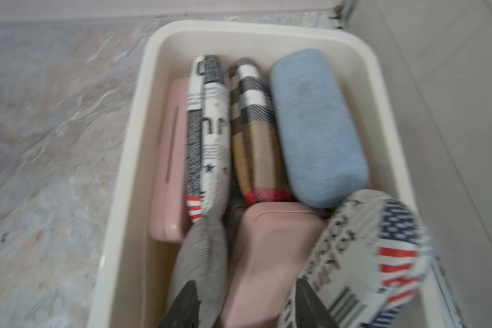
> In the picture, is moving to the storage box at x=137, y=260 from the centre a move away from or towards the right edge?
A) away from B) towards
A
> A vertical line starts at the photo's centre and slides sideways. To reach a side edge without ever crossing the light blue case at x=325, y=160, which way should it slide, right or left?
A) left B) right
A
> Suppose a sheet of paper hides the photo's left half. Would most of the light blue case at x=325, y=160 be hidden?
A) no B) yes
A
